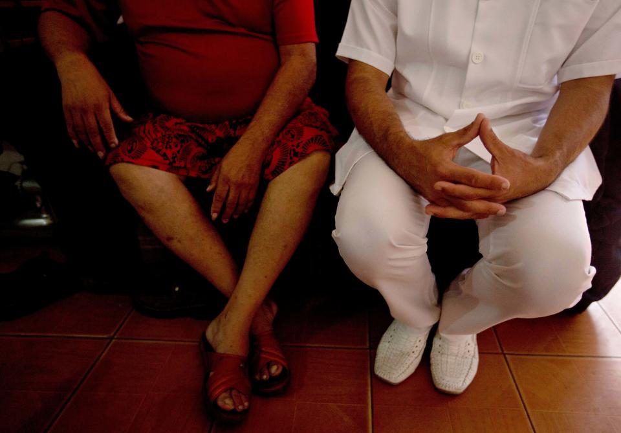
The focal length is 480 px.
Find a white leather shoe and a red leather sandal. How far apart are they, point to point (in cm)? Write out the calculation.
White leather shoe: at (454, 362), depth ~ 106.1 cm
Red leather sandal: at (224, 381), depth ~ 100.8 cm
Gap in the image plane ~ 49.5 cm
Depth gap = 106.1 - 100.8 = 5.3 cm
Straight-line distance = sqrt(gap in the image plane**2 + depth gap**2) = sqrt(49.5**2 + 5.3**2) = 49.8 cm
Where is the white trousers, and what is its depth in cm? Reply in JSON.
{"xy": [505, 246], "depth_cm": 87.5}
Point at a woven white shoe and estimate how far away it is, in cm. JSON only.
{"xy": [400, 352], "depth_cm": 108.1}
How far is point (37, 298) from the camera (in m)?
1.299
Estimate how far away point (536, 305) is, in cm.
88.2
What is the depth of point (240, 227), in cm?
115.5
